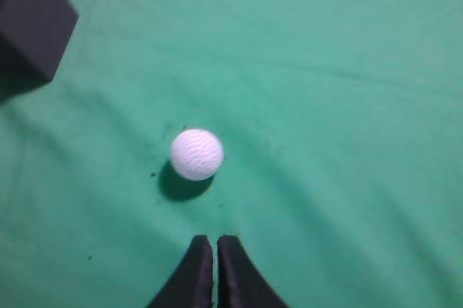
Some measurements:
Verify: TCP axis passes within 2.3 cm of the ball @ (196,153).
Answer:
No
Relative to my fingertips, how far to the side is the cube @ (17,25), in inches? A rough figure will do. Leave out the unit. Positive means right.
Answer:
-5
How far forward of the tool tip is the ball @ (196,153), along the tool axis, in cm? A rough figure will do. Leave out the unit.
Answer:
15
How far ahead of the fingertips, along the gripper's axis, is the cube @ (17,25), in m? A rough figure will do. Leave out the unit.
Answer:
0.20
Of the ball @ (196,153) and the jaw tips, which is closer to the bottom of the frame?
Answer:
The jaw tips
